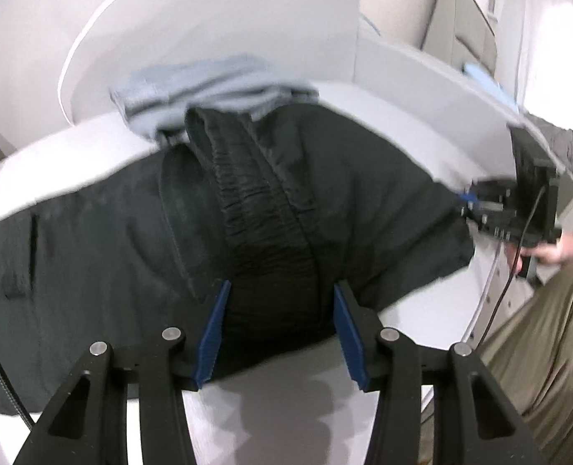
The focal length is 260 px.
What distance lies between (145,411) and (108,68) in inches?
19.25

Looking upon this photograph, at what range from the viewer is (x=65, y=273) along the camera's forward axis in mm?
138

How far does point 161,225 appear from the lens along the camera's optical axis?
17.6cm

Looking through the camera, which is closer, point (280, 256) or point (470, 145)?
point (280, 256)

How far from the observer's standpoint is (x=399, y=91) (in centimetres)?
61.3

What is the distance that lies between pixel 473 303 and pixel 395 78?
66.7cm

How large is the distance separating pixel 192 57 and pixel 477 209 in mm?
521

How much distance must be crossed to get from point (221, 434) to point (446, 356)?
0.404 ft

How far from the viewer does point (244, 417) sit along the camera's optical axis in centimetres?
11.9

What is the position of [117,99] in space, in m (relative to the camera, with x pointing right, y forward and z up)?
(-0.262, 0.294, 0.205)

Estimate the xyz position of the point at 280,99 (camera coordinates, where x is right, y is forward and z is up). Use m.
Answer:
(-0.009, 0.372, 0.212)

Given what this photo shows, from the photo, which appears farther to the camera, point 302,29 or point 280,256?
point 302,29

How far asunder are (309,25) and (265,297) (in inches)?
24.93

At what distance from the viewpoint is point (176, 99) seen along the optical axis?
28.5cm

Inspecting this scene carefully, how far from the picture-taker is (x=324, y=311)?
13.1 cm

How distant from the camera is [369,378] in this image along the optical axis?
0.203ft

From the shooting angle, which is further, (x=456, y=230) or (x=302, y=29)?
(x=302, y=29)

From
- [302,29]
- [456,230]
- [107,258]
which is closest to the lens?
[107,258]

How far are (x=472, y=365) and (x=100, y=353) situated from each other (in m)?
0.113

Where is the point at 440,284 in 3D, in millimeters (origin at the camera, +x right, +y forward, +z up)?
(147, 210, -50)

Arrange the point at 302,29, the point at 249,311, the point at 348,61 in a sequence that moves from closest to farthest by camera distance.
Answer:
the point at 249,311 → the point at 302,29 → the point at 348,61

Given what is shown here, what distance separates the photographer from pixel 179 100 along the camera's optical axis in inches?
11.30

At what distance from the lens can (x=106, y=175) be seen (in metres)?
0.215
